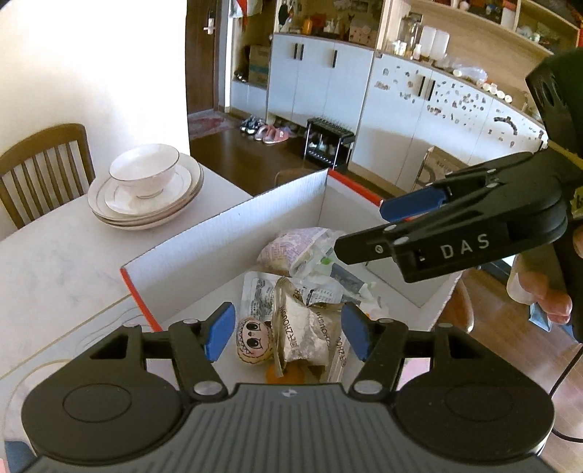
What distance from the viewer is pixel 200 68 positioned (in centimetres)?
239.5

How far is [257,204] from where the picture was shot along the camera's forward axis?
0.29 metres

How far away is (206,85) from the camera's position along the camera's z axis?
258.2cm

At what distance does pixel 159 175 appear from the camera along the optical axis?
34.7 cm

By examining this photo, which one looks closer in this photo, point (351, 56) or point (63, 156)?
point (63, 156)

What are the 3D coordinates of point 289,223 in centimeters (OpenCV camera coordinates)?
(0.1, -2.7, 35.1)

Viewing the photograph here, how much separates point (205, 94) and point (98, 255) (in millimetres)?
2956

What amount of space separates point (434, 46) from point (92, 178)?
210.2cm

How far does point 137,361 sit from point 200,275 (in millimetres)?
222

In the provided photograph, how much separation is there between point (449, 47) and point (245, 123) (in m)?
1.91

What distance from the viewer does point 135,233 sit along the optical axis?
1.216 feet

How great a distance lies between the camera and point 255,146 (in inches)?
88.83

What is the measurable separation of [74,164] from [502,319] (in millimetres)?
2178

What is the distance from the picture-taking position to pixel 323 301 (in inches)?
11.09

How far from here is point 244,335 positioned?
24.9cm

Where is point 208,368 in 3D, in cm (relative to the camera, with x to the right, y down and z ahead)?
(-2.2, 3.4, 6.8)

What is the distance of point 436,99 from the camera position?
1306mm

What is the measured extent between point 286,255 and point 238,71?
286.3 cm

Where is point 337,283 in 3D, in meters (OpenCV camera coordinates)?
(0.054, 0.043, 0.294)

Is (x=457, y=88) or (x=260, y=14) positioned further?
(x=260, y=14)

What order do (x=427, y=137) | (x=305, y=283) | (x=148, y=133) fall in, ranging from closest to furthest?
(x=305, y=283), (x=148, y=133), (x=427, y=137)

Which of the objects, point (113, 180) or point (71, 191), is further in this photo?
point (71, 191)

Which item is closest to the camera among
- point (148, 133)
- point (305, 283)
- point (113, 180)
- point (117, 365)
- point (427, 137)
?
point (117, 365)
